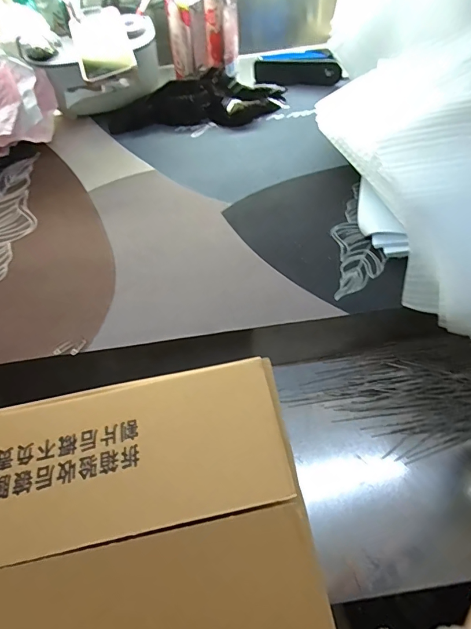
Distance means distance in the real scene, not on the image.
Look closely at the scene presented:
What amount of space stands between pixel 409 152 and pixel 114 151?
1.435ft

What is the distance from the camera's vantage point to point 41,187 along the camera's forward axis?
630 mm

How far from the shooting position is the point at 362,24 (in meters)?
0.67

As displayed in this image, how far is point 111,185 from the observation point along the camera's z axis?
24.66 inches

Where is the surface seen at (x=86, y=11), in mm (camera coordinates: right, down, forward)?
(-262, -533, 726)

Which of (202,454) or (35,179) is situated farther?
(35,179)

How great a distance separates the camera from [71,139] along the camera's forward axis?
69.3cm

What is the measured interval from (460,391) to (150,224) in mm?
484

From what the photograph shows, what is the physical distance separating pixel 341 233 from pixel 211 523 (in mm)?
388

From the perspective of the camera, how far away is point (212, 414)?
1.430ft

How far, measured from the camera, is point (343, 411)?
58.5cm

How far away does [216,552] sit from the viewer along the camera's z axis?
0.36 m

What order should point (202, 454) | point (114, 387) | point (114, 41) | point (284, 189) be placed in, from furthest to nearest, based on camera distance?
point (114, 41) > point (284, 189) > point (114, 387) > point (202, 454)

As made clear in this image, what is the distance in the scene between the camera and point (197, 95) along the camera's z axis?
0.70 meters

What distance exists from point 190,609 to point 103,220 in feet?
1.54

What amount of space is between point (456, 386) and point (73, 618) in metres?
0.52

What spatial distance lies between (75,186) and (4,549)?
477 mm

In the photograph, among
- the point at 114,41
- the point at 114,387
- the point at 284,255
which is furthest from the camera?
the point at 114,41

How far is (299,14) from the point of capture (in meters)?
0.84

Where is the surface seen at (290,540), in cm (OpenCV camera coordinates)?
(4.7, 19.4, 35.4)

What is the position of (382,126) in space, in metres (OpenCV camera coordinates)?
(0.199, -0.254, 0.558)

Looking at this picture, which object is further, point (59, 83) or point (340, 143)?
point (59, 83)

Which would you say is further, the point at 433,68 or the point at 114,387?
the point at 433,68
